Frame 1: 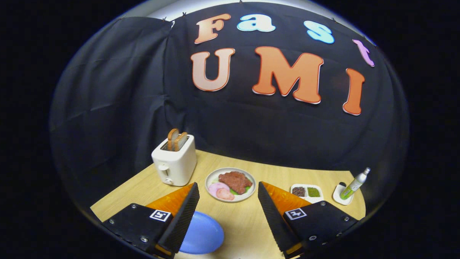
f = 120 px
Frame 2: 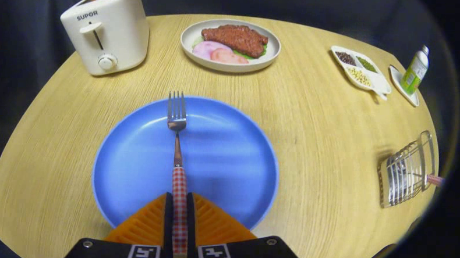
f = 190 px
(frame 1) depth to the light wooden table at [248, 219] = 12 in
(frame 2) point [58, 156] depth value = 8 in
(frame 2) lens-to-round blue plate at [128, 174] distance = 8 in
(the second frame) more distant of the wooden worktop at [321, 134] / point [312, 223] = The wooden worktop at [321, 134]
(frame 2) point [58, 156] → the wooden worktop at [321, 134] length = 16 in
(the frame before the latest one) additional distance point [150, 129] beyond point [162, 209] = 28 in
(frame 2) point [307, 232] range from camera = 7 in
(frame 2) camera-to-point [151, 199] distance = 7 in
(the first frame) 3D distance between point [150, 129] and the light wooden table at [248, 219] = 35 in
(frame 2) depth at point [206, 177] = 8 in
